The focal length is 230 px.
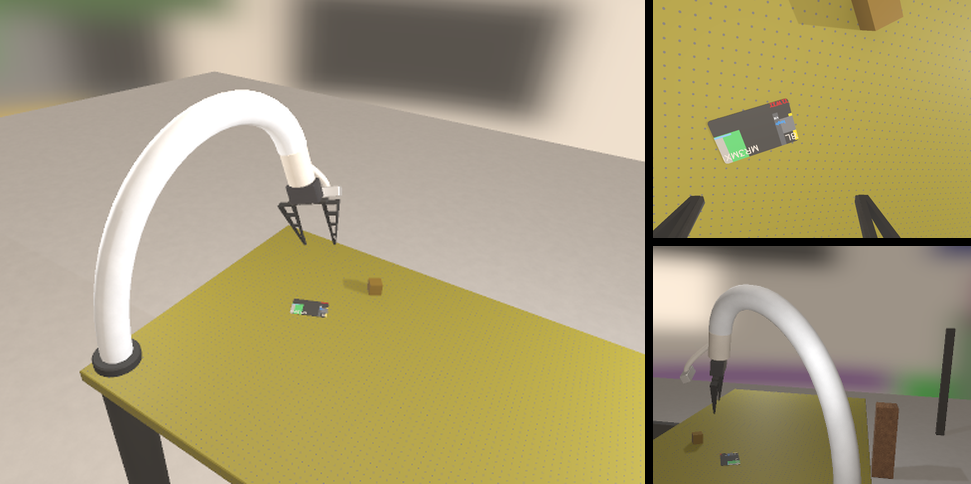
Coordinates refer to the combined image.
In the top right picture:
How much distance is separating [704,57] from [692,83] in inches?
1.08

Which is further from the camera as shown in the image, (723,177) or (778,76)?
(723,177)

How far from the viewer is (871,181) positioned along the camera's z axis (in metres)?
0.333

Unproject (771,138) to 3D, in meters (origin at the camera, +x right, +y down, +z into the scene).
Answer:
(-0.045, 0.023, 0.263)

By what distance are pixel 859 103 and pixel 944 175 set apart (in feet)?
0.710

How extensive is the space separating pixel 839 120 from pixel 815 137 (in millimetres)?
36

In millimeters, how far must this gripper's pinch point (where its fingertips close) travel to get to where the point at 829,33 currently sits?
187

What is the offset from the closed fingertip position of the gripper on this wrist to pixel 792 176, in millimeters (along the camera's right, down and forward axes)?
(-11, 37, 188)

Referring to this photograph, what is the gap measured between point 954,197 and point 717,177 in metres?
0.392

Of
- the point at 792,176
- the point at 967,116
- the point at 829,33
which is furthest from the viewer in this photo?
the point at 967,116

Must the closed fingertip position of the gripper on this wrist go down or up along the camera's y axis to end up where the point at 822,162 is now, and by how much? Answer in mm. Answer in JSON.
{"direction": "down", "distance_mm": 21}

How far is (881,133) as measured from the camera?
30.6cm

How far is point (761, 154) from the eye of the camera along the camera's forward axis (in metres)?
0.267

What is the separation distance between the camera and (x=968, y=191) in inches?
16.23

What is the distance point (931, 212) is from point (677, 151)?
0.407 meters

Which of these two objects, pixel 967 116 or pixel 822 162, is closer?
pixel 822 162

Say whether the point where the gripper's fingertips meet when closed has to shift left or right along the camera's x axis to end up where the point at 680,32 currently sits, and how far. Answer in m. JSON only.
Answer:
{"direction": "left", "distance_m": 0.100}

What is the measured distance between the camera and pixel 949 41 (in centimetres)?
28.4

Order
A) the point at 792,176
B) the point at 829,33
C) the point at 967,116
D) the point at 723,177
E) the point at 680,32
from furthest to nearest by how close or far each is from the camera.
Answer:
the point at 967,116 → the point at 792,176 → the point at 723,177 → the point at 829,33 → the point at 680,32

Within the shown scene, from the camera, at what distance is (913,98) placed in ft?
0.986

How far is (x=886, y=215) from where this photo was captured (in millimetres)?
371

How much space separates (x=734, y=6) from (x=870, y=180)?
0.897 feet

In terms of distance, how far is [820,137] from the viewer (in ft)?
0.923

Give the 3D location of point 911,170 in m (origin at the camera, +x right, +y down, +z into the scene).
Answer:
(0.149, 0.078, 0.349)

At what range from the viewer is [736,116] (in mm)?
241

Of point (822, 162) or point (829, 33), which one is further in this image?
point (822, 162)

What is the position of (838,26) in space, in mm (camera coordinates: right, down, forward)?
(27, -96, 238)
